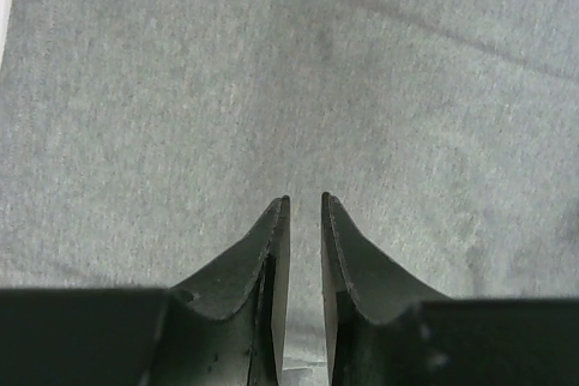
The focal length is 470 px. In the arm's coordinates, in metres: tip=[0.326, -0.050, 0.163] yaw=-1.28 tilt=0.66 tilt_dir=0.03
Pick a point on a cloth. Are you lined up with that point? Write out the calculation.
Cloth: pixel (439, 42)
Spot straight below the gripper: (258, 118)
Offset right in the image ≈ 0.118 m
Offset up in the image ≈ 0.045 m
Image right, in the arm's axes = (cos(yaw), sin(yaw)) = (cos(-1.28), sin(-1.28)) = (0.287, -0.958)
Image up, in the arm's axes = (-sin(yaw), cos(yaw)) = (0.958, 0.287)
Move = offset right * image right + offset up * image up = 0.118 * (0.287, -0.958) + 0.045 * (0.958, 0.287) = (0.077, -0.100) m
New position = tip + move = (0.326, -0.050) + (0.077, -0.100) = (0.403, -0.150) m
Distance to move = sqrt(0.077^2 + (-0.100)^2) = 0.126 m
Lined up (within 0.02 m)? 0.126 >= 0.02, so no
